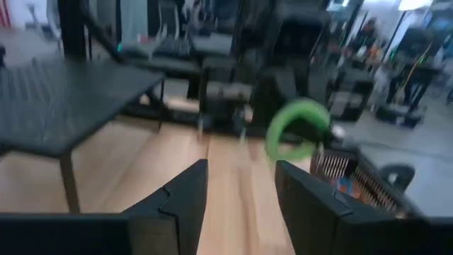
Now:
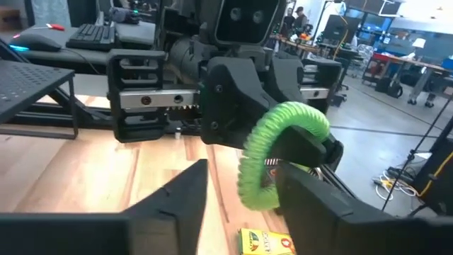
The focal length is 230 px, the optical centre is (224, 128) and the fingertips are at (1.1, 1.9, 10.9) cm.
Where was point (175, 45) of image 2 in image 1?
[247, 55]
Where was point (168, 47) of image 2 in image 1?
[241, 57]
